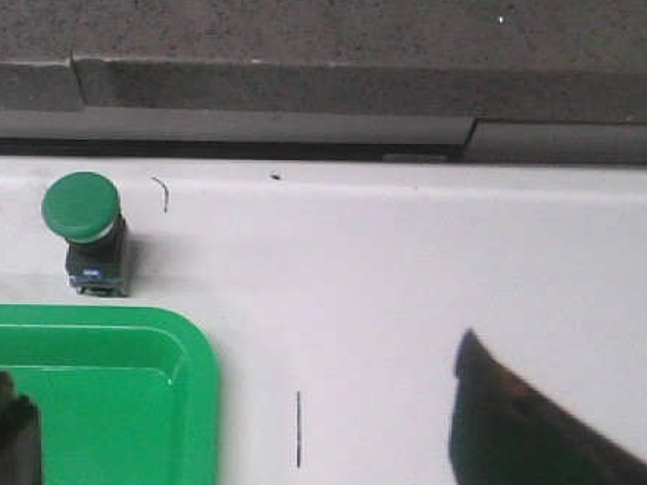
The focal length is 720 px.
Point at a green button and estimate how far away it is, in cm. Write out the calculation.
Location: (80, 202)
Edge pixels: (56, 232), (108, 180)
Apparent size = √((108 − 56)² + (232 − 180)²) = 74 px
Real size ≈ 3.6 cm
Distance from the camera = focal length × real size / apparent size = 720 × 3.6 / 74 = 35.0 cm
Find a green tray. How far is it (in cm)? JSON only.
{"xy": [119, 378], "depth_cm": 38.2}
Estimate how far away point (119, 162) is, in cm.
46.0
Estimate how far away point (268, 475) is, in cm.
35.7
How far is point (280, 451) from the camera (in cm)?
36.3
